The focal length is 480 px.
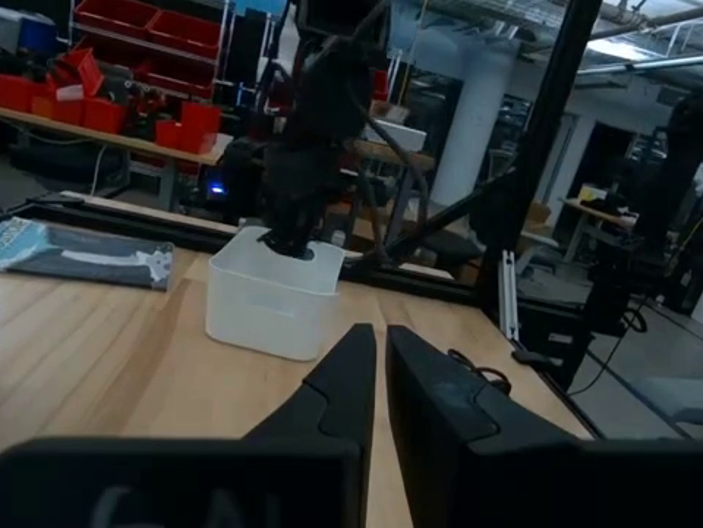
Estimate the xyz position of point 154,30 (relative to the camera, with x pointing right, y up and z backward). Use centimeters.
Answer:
(-148.6, 176.0, -353.3)

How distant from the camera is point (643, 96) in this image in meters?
4.96

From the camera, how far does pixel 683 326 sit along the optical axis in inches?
158.79

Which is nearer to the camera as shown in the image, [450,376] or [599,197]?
[450,376]

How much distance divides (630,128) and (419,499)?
5.93 metres

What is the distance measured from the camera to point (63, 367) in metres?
0.39

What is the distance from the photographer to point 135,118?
209.3 cm

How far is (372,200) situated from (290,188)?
9.3 centimetres

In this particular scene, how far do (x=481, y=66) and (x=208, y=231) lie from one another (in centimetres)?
484.1

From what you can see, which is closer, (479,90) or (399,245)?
(399,245)

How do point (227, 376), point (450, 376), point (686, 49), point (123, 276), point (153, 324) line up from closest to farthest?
point (450, 376), point (227, 376), point (153, 324), point (123, 276), point (686, 49)

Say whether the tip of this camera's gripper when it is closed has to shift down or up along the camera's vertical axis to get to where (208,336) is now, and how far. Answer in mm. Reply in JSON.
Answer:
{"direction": "down", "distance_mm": 58}

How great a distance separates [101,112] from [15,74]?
0.59 metres

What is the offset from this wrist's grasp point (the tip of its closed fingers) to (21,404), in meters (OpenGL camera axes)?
(-0.251, -0.083, -0.230)

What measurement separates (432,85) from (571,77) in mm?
4599

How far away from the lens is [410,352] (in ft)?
0.29

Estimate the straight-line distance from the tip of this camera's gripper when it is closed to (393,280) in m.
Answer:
0.70

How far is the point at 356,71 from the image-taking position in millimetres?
390

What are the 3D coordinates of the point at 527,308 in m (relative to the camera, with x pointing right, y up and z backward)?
(0.305, -0.077, -0.824)

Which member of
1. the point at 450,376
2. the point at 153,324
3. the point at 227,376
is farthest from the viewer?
the point at 153,324

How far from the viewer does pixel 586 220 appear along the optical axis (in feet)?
16.49

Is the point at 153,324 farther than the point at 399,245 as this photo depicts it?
No

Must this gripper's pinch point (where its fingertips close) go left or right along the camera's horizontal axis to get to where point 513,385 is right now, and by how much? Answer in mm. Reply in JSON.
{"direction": "right", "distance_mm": 190}

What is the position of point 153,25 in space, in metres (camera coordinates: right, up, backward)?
(-1.494, 1.790, -3.526)

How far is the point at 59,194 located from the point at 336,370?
0.88 meters

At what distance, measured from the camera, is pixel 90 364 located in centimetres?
40.6

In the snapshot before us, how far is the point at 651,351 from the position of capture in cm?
347.8
